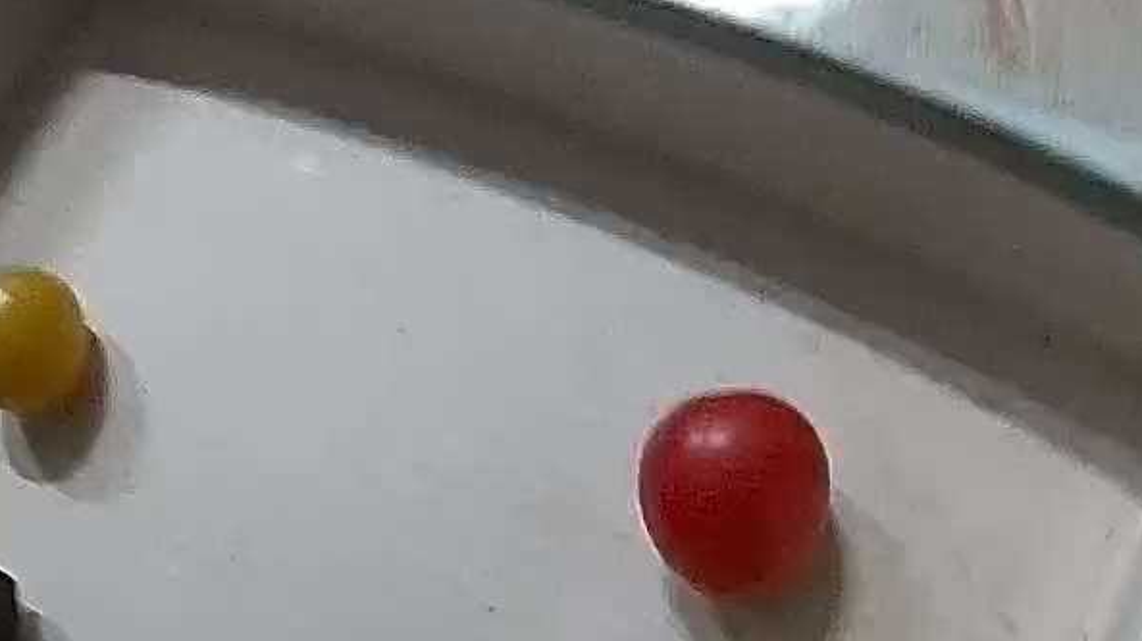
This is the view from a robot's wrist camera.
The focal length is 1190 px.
Can the hand, opened 4 centimetres, get around the red cherry tomato at column 728, row 472? (Y/N)
Answer: Y
Where along the depth axis is the red cherry tomato at column 728, row 472, counting from the camera?
Answer: 12.9 centimetres
